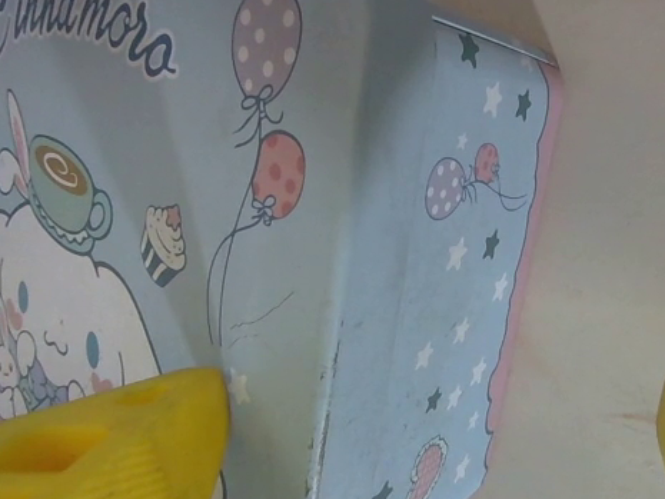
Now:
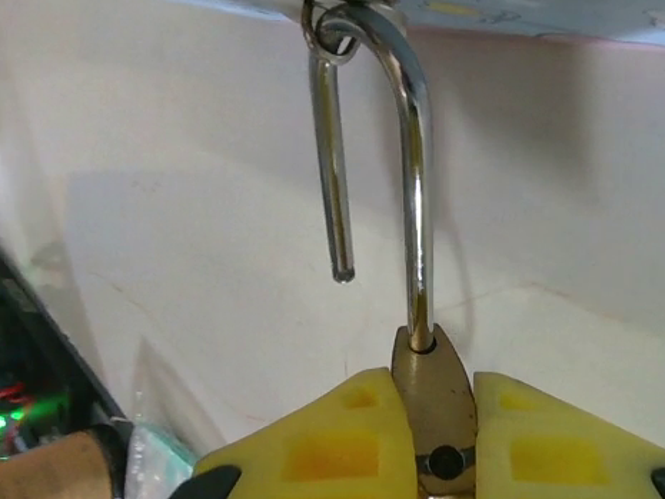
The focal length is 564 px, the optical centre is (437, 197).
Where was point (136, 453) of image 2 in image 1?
out of view
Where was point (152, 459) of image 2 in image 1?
out of view
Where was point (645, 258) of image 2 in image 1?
out of view
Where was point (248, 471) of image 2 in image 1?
on the gripper
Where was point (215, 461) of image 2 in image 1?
on the gripper
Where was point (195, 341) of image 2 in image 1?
out of view
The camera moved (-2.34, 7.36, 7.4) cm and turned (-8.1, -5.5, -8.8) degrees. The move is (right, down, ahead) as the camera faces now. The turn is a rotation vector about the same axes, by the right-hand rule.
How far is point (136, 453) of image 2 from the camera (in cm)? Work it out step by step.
Same point in image 1: out of view, so can't triangulate
Depth by eye ~ 22.3 cm
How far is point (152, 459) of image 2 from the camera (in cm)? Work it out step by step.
Same point in image 1: out of view, so can't triangulate
Depth by eye ~ 21.4 cm
